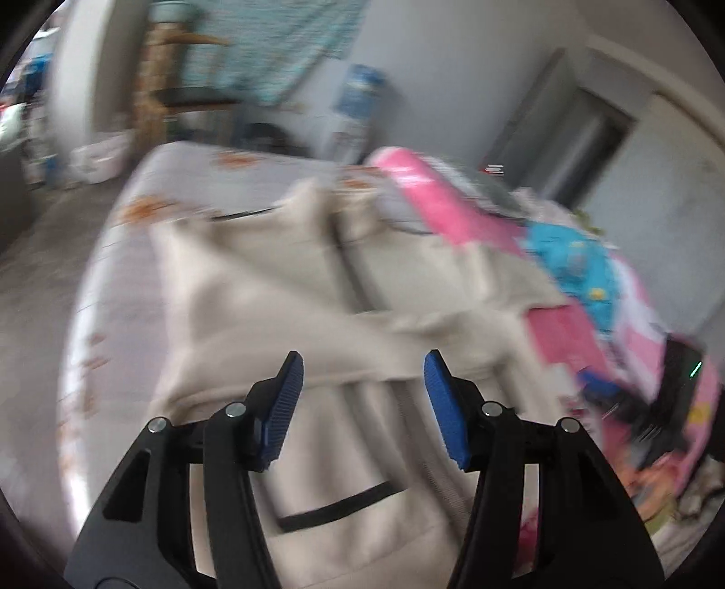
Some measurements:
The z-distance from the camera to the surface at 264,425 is 71mm.
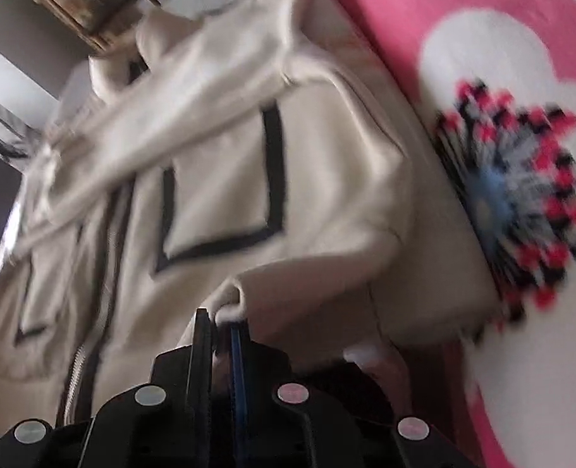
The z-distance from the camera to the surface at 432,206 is 191mm.
